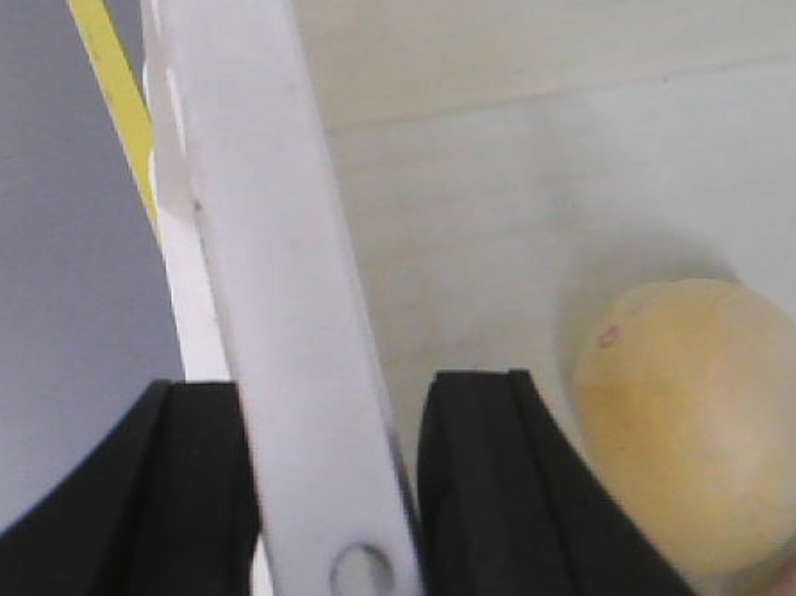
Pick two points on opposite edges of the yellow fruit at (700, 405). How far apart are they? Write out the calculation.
Actual size ~ 8.5 cm
Edges: (670, 282), (741, 568)
Apparent size = sqrt((741 - 670)**2 + (568 - 282)**2) = 295 px
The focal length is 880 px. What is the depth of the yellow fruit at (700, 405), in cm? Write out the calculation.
Distance = focal length * actual size / apparent size = 880 * 8.5 / 295 = 25.4 cm
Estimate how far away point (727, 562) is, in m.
0.255
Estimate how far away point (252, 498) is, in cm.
9.3
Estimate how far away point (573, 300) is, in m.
0.329
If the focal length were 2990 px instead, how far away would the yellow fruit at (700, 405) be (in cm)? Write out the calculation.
Distance = focal length * actual size / apparent size = 2990 * 8.5 / 295 = 86.2 cm
